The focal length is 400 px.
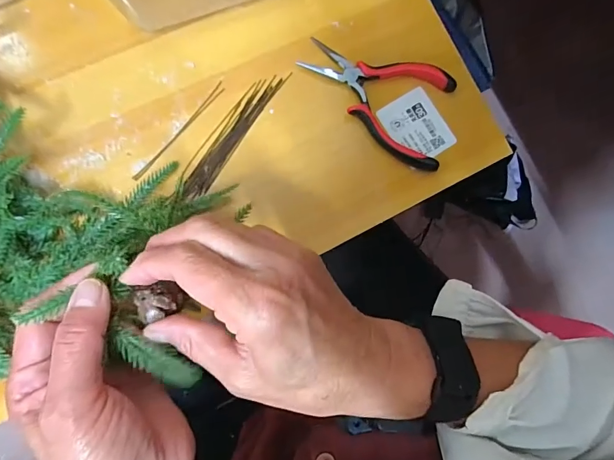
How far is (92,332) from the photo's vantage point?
191 mm

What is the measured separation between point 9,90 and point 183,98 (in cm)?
13.0

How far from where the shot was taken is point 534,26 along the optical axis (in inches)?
36.13

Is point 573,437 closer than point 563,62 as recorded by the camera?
Yes

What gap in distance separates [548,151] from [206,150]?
3.152ft

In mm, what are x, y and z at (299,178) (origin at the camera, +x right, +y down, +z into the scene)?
(-5, -42, 332)

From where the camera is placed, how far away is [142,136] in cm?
33.0

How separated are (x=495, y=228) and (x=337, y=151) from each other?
2.073ft

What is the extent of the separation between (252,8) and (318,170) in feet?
0.48

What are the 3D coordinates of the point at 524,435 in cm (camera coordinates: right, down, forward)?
(12.4, 11.7, 22.2)

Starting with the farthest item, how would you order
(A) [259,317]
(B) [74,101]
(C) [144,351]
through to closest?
(B) [74,101], (C) [144,351], (A) [259,317]

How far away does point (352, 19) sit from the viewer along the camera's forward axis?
1.132ft

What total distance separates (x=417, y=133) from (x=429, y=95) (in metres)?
0.04

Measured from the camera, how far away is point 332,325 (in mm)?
194

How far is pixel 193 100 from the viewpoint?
1.089 ft

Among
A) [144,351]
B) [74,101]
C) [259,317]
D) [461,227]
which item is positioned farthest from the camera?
[461,227]

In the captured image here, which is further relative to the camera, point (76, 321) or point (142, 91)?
point (142, 91)

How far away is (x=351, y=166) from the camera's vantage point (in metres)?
0.33

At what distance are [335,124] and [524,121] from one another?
892 mm

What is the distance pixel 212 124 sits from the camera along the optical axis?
33.3cm

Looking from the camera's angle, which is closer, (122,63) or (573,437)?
(573,437)

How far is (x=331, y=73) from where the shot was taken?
1.101 ft

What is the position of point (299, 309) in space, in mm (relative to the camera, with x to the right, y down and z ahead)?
(-3, 36, 182)
